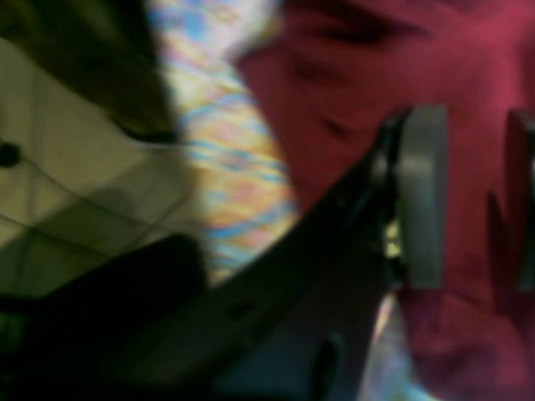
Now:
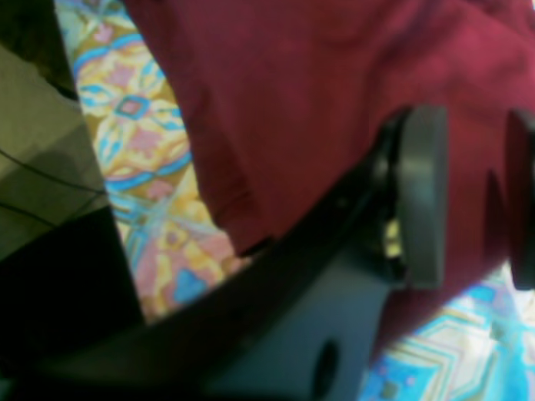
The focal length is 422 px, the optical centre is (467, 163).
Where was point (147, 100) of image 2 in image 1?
[246, 153]
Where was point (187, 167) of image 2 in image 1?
[285, 216]
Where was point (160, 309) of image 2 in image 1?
hidden
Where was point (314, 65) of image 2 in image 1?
hidden
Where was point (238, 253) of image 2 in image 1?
hidden
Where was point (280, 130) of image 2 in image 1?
hidden
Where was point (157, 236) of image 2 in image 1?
hidden
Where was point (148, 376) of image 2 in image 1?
on the gripper
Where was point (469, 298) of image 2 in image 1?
out of view
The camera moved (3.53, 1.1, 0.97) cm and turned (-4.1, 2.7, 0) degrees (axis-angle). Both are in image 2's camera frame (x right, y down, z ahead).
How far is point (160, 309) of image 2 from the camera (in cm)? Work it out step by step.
In image 1: hidden, so can't triangulate
Estimated depth ~ 19.7 cm
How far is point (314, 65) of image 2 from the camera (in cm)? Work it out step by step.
In image 1: hidden, so can't triangulate
Estimated depth ~ 19.5 cm
